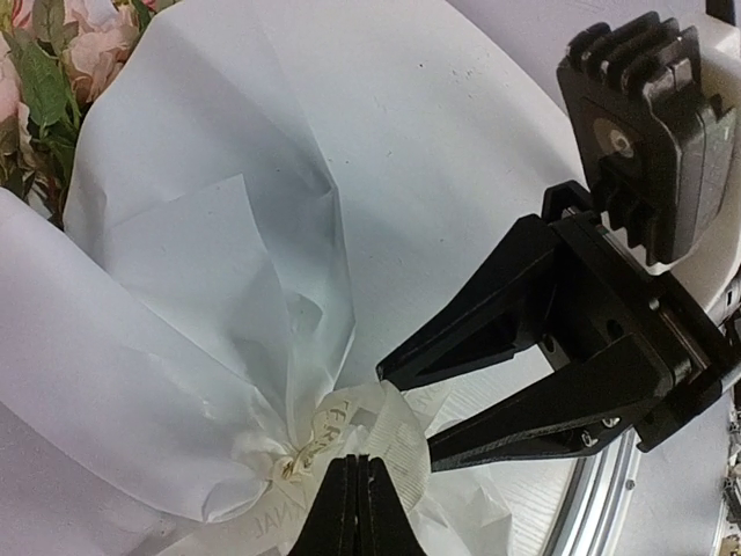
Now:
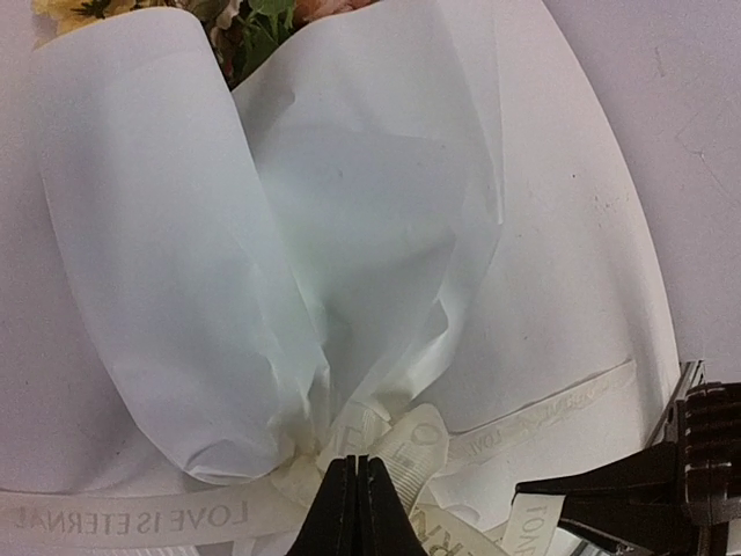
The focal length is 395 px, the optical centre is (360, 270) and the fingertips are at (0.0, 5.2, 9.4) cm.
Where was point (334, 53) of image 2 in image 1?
[114, 137]
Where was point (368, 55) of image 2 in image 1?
[141, 119]
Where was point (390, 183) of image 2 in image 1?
[200, 237]
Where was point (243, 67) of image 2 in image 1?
[64, 173]
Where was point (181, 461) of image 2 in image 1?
[196, 516]
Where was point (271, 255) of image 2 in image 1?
[157, 334]
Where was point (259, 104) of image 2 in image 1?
[89, 207]
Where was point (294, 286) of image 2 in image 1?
[193, 348]
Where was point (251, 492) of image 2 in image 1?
[273, 503]
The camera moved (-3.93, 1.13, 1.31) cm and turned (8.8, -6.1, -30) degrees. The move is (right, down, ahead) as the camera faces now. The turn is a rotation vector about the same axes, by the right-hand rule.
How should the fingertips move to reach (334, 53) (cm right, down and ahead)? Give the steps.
In image 1: (114, 137)
Lens distortion: too large to triangulate
Estimated depth ≈ 13.7 cm
Right of the camera ≈ -1.0 cm
Down from the camera ≈ -8.4 cm
From the fingertips = (right, down, depth) - fingertips = (-1.0, -8.4, 13.7) - (0.0, 5.2, 9.4) = (-1.0, -13.6, 4.3) cm
Would closing now pinch that exact spot? no
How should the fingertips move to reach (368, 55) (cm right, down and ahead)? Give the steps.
In image 1: (141, 119)
Lens distortion: too large to triangulate
Estimated depth ≈ 13.6 cm
Right of the camera ≈ 0.3 cm
Down from the camera ≈ -8.3 cm
From the fingertips = (right, down, depth) - fingertips = (0.3, -8.3, 13.6) - (0.0, 5.2, 9.4) = (0.3, -13.5, 4.2) cm
Would closing now pinch that exact spot? no
